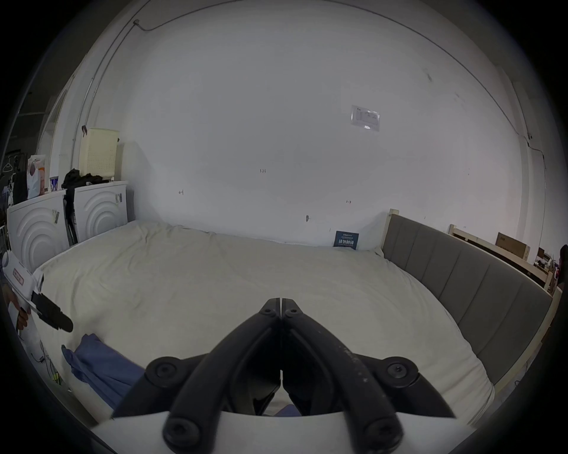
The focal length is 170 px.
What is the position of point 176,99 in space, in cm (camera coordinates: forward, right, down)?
(93.2, -89.8, -106.4)

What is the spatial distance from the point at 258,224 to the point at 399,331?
101.5cm

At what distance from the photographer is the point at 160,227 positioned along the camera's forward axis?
1.004 m

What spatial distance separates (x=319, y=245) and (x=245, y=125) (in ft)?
3.275

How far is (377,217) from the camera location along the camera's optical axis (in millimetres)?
1111

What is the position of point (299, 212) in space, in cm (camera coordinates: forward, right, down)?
(113.3, 10.6, -10.0)

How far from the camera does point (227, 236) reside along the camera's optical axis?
1.089 meters

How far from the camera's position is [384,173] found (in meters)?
1.031

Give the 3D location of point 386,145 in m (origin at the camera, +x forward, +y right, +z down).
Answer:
(0.978, 0.739, -0.597)

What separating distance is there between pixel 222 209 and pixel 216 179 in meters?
0.223

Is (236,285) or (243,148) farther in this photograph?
(243,148)

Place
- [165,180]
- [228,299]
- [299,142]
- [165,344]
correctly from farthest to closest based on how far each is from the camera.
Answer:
[165,180] → [299,142] → [228,299] → [165,344]

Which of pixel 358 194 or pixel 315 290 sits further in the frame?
pixel 358 194

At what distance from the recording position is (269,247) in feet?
3.299

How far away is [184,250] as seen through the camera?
76.9 cm

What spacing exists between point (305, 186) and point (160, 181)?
3.849ft

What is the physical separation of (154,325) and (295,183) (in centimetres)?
104.5

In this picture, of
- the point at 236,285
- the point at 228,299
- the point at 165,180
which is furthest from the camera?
the point at 165,180

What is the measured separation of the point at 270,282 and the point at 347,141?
1003 mm

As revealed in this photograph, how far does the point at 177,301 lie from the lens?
0.432 meters

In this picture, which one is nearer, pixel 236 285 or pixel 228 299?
pixel 228 299

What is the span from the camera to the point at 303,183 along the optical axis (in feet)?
3.557

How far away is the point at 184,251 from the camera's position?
2.460ft
